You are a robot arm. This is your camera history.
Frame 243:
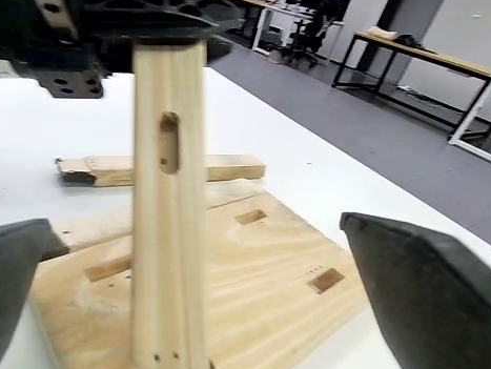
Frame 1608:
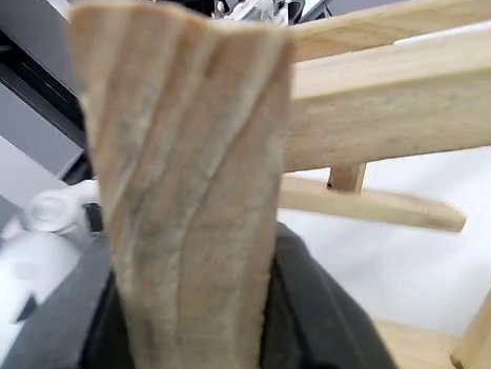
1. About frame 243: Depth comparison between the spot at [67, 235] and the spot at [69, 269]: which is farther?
The spot at [67, 235].
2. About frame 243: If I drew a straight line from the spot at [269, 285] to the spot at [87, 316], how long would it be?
12.2 cm.
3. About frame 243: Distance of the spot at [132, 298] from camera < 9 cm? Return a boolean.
False
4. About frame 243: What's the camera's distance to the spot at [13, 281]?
6.8 cm.
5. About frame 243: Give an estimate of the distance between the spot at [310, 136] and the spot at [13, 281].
51.6 cm.
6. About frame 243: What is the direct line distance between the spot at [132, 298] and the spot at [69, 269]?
9.3 cm.
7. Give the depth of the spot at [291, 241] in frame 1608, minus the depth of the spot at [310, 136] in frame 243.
-47.3 cm.
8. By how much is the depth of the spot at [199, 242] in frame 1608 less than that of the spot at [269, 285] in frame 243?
17.3 cm.
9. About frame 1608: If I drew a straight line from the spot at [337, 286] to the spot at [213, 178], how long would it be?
3.2 cm.
